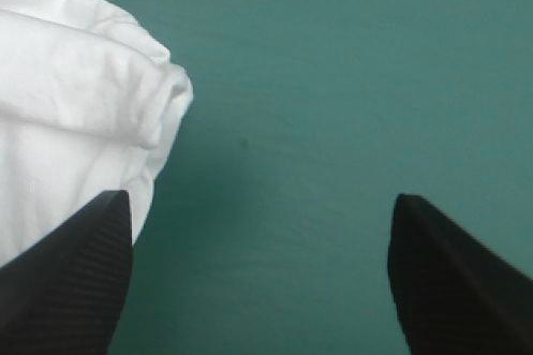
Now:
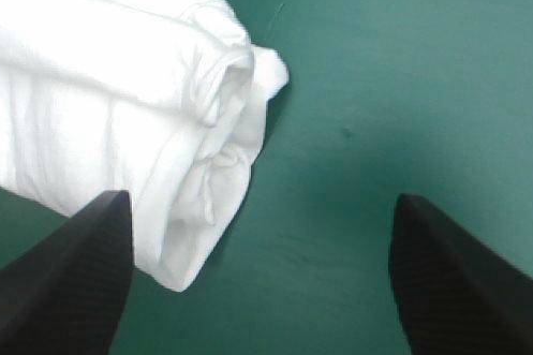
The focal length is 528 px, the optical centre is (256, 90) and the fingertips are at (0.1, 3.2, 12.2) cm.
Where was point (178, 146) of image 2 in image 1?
[104, 172]
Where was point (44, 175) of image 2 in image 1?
out of view
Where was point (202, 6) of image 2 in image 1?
[116, 22]
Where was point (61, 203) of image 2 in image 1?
out of view
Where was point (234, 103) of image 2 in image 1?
[163, 122]
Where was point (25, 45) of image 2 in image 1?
out of view
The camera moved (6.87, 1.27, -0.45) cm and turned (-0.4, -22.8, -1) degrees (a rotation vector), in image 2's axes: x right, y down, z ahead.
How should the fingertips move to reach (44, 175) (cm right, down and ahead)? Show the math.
Match in image 1: out of view, so can't triangulate
Depth ≈ 26.5 cm
Right of the camera ≈ -10.5 cm
Down from the camera ≈ 4.2 cm
From the fingertips = (right, down, depth) - fingertips = (-10.5, 4.2, 26.5) - (0.1, 3.2, 12.2) = (-10.6, 1.0, 14.3) cm
If I closed now, would that point be between the fingertips? no
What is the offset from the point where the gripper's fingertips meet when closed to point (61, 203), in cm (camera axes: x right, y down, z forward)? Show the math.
Match in image 1: out of view, so can't triangulate
Depth ≈ 26.0 cm
Right of the camera = (x - centre x) · depth / focal length = (61 - 256) · 26.0 / 528 = -9.6 cm
Down from the camera = (y - centre y) · depth / focal length = (203 - 90) · 26.0 / 528 = 5.6 cm
From the fingertips = (right, down, depth) - fingertips = (-9.6, 5.6, 26.0) - (0.1, 3.2, 12.2) = (-9.7, 2.4, 13.8) cm
If I closed now, would that point be between the fingertips? no
